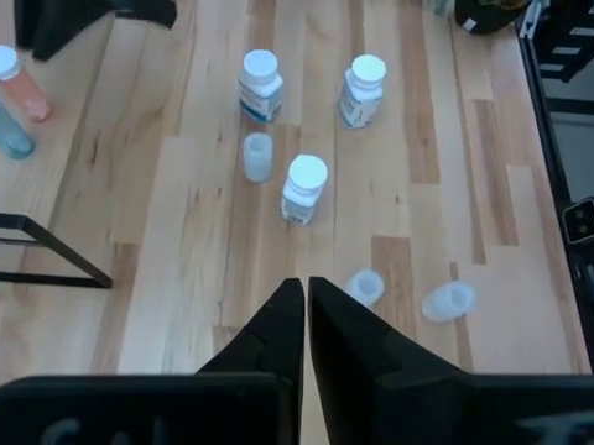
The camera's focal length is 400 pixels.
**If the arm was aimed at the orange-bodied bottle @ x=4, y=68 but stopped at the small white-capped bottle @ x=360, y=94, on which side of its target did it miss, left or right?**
Right

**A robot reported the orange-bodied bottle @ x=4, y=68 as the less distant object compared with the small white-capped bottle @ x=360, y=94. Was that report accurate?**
Yes

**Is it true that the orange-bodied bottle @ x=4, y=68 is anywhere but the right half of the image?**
Yes

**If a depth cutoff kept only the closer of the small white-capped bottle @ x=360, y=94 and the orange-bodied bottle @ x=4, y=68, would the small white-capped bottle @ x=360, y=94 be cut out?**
Yes

